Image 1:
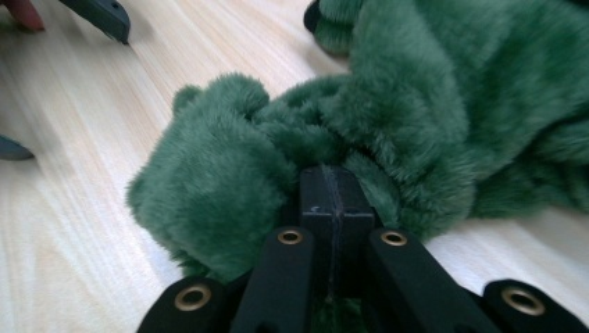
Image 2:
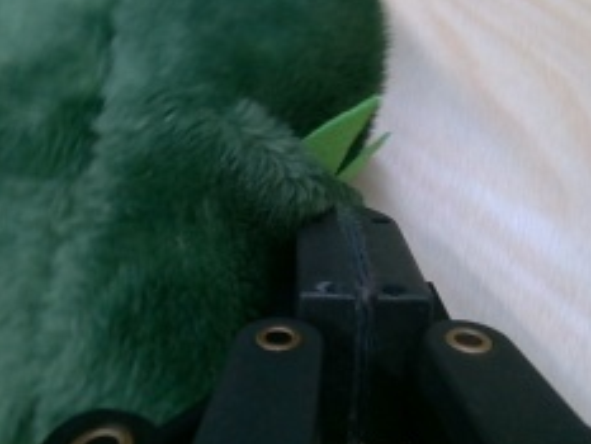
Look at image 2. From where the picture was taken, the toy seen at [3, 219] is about 92 mm away.
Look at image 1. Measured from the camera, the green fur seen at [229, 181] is 96 mm away.
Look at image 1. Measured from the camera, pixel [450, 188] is 95 mm away.
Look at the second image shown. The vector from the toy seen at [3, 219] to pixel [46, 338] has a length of 23 mm.
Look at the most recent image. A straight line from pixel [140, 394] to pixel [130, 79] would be 51 mm long.
